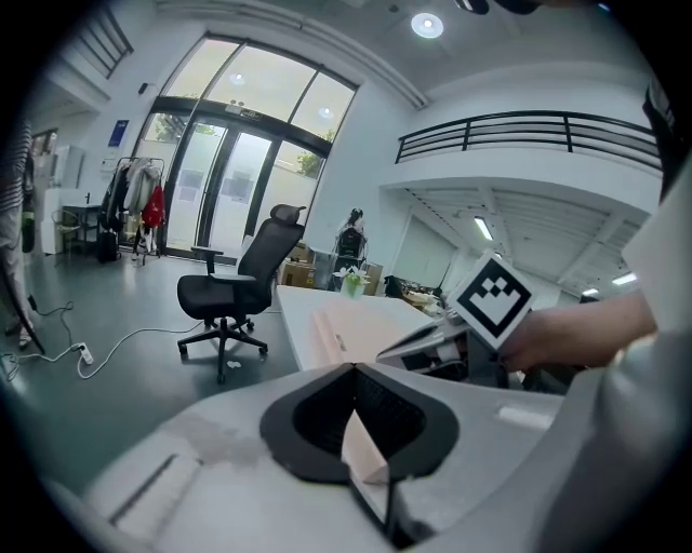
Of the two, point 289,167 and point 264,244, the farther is point 289,167.
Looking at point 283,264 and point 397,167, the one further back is point 397,167.
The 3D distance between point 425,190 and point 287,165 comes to 9.0 feet.
